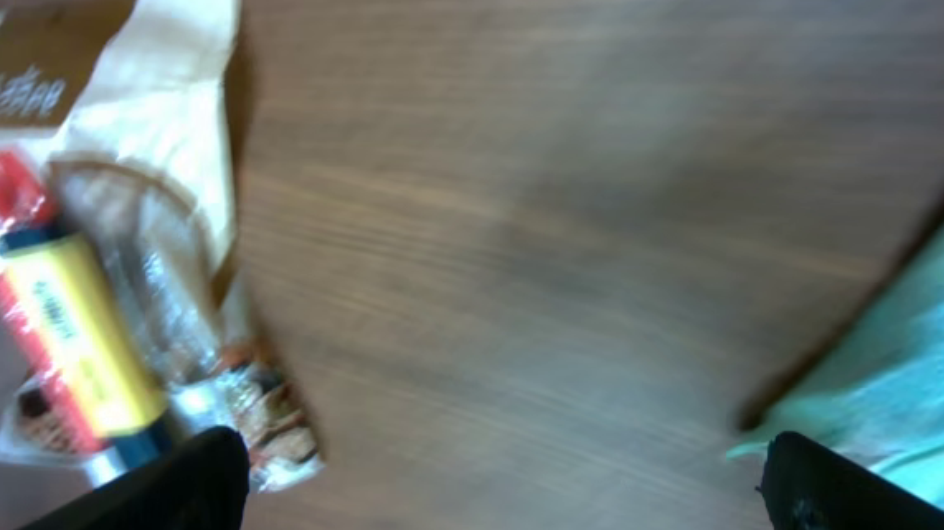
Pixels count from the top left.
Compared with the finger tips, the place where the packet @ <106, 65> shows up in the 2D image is higher.
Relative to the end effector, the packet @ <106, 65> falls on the left.
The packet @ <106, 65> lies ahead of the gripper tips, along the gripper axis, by 4.6 inches.
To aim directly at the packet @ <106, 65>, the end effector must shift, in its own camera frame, up.
